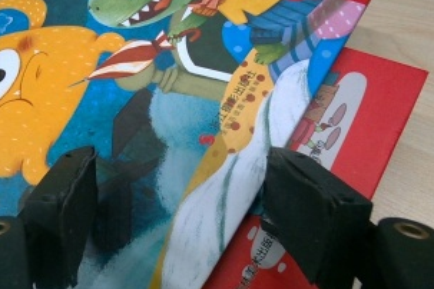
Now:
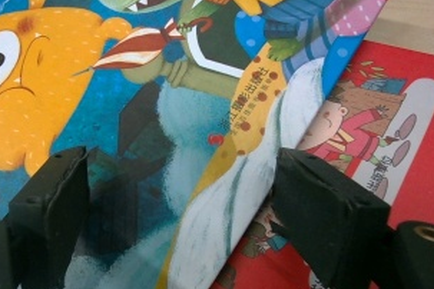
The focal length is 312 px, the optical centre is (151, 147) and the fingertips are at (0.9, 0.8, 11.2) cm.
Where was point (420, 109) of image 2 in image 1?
[350, 99]
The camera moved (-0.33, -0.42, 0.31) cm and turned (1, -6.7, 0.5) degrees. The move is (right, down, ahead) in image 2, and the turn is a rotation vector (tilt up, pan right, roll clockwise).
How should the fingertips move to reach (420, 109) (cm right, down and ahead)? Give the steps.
Same point in image 1: (350, 99)
Lens distortion: small, but the point shifts too little to triangulate reliably
Depth: about 11.0 cm
Right of the camera = (x - centre x) * depth / focal length = (420 - 151) * 11.0 / 312 = 9.5 cm
Down from the camera = (y - centre y) * depth / focal length = (109 - 147) * 11.0 / 312 = -1.3 cm
Offset = (right, down, depth) - fingertips = (9.5, -1.3, 11.0) - (0.9, 0.8, 11.2) = (8.6, -2.1, -0.2) cm
Between the fingers? no
